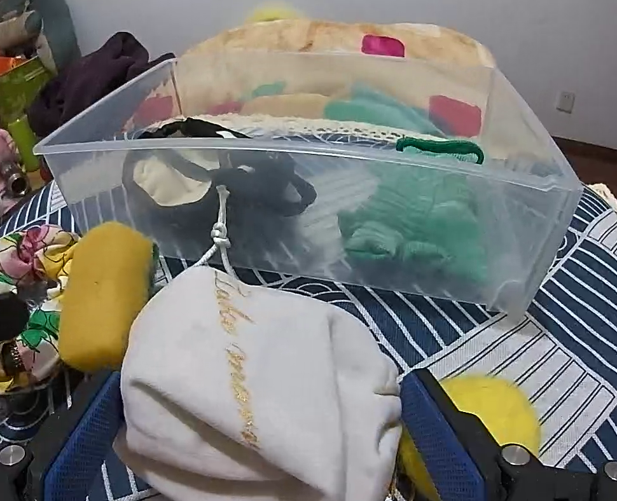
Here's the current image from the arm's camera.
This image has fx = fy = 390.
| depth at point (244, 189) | 16.2 cm |
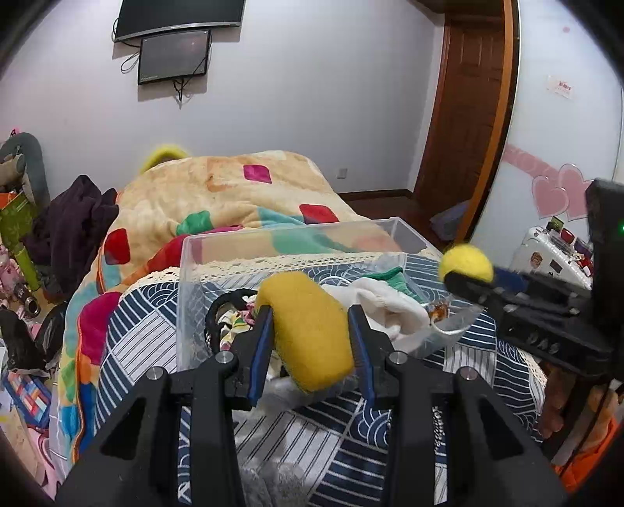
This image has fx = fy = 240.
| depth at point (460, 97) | 142.3 cm |
